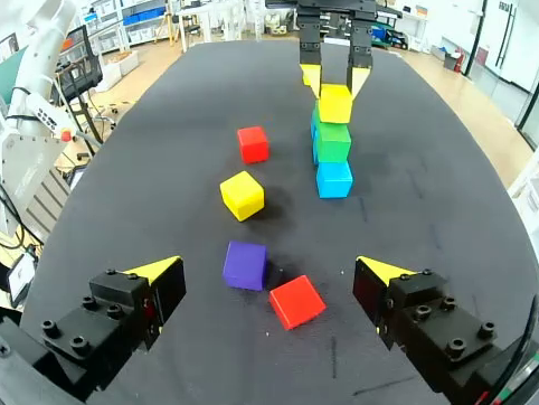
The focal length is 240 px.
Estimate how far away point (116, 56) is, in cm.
247.4
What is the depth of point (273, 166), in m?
0.282
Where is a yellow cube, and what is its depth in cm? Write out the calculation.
Pixel: (242, 194)
Edges: (231, 176), (254, 212)
Apparent span = √((254 − 231)² + (212 − 176)²) = 43 px
Actual span ≈ 4.1 cm
Depth = focal length × actual span / apparent span = 240 × 4.1 / 43 = 22.9 cm
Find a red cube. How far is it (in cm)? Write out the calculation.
Pixel: (252, 138)
Edges: (250, 127), (256, 161)
Apparent span = √((256 − 250)² + (161 − 127)²) = 35 px
Actual span ≈ 4.2 cm
Depth = focal length × actual span / apparent span = 240 × 4.2 / 35 = 28.8 cm
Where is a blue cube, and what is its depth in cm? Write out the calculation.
Pixel: (333, 177)
Edges: (334, 162), (334, 197)
Apparent span = 197 − 162 = 35 px
Actual span ≈ 3.6 cm
Depth = focal length × actual span / apparent span = 240 × 3.6 / 35 = 24.7 cm
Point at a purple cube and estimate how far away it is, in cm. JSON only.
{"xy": [244, 266], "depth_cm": 16.7}
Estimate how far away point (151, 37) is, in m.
3.444
